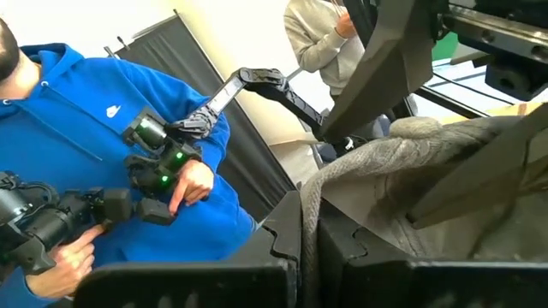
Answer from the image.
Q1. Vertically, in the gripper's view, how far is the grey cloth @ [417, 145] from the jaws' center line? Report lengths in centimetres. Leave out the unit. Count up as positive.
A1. 2.0

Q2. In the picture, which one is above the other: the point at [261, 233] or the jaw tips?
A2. the jaw tips

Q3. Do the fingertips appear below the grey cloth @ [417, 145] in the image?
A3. yes

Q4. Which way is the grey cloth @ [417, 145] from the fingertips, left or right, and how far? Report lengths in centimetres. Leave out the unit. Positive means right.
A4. 4.4

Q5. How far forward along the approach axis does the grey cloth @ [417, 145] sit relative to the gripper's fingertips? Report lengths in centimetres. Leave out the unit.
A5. 0.7

